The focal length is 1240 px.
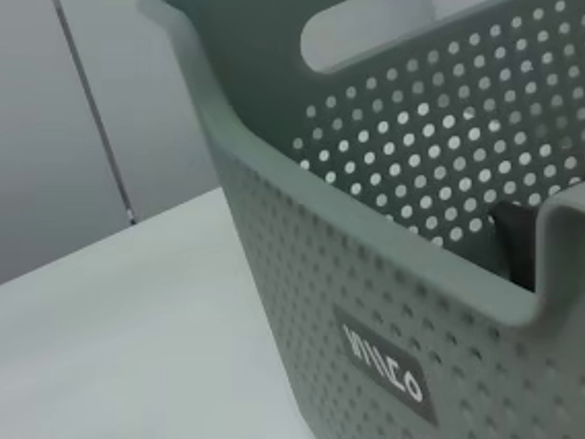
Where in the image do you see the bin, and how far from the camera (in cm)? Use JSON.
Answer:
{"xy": [579, 330], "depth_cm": 25.4}

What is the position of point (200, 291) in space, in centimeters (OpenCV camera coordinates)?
(-4.9, 3.9, 66.8)

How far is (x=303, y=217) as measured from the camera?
1.238 feet

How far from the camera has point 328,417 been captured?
46.1 cm

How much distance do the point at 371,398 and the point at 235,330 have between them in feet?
0.77

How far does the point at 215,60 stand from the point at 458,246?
15.1cm

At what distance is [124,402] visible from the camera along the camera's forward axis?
58.6cm

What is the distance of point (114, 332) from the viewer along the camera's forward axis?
2.130ft

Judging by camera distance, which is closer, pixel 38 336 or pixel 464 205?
pixel 464 205

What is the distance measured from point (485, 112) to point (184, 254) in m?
0.22

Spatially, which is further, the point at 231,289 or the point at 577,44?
the point at 231,289

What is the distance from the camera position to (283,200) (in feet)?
1.29

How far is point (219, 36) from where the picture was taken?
0.49 m

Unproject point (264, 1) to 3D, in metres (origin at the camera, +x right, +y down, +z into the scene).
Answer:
(-0.011, -0.087, 0.498)

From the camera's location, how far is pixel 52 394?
609mm

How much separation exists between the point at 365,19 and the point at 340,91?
0.34m

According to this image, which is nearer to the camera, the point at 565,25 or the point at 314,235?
the point at 314,235

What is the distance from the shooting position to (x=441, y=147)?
21.80 inches
